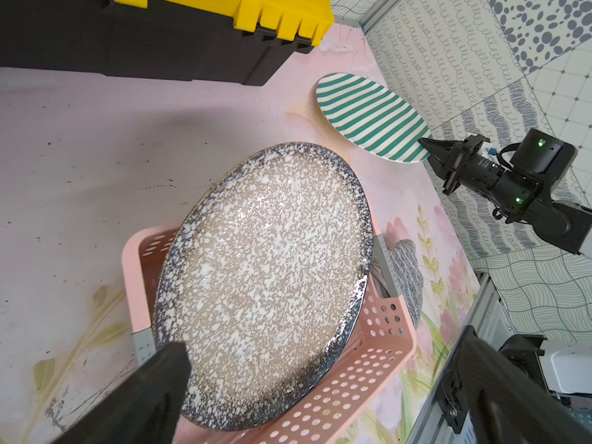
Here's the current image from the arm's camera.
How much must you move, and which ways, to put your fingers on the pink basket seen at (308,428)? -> I'd say 0.6 inches left, 8.7 inches down and 3.5 inches forward.
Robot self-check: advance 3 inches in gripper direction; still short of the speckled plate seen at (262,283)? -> Yes.
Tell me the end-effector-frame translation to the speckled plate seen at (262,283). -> The TCP reaches the speckled plate seen at (262,283) after a tool-frame translation of 2.4 inches left, 4.5 inches down and 6.2 inches forward.
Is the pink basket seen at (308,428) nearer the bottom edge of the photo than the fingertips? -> Yes.
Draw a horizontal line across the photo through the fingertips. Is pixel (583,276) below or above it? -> Pixel (583,276) appears above the fingertips in the photo.
